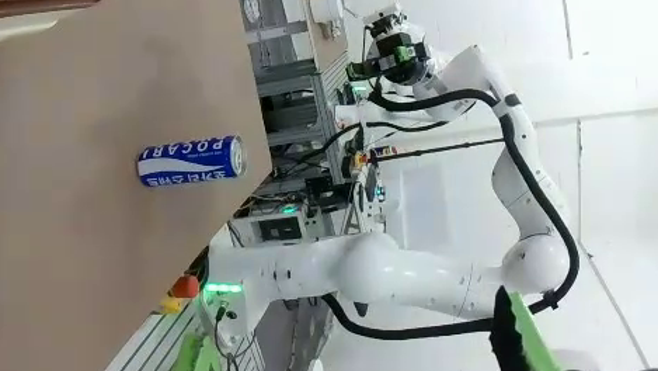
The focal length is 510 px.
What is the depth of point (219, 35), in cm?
91.8
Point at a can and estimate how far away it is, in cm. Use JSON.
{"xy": [204, 160], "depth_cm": 59.3}
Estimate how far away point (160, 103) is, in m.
0.686
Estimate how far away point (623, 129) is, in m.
4.189
